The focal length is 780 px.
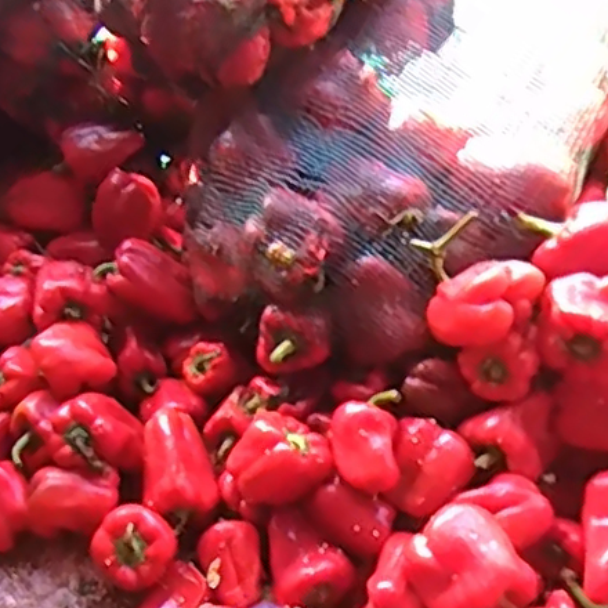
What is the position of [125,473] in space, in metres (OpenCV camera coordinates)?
(-0.205, 0.194, 0.858)

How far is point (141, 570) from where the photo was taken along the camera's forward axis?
790 mm

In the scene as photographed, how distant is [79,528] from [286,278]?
1.173 feet

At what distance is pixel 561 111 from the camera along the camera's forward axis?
0.979 m

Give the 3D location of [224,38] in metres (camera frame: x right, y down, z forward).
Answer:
(-0.097, -0.304, 0.906)

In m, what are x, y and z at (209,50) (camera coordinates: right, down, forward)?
(-0.115, -0.292, 0.910)

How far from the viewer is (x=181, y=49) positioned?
0.915 metres

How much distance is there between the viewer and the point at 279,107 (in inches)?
39.79

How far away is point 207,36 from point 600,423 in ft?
1.925

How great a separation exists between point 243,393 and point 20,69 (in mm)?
600

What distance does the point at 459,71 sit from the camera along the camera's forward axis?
0.980 m

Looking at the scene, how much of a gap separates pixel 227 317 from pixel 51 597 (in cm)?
38.1

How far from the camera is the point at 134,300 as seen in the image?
979 millimetres

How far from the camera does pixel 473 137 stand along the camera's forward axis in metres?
0.955

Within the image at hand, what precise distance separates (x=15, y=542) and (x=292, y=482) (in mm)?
330

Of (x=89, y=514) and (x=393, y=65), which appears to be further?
(x=393, y=65)

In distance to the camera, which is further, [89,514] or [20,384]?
[20,384]

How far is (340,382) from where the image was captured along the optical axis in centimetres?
90.5

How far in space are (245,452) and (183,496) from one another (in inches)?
3.20

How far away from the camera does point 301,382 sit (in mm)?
931
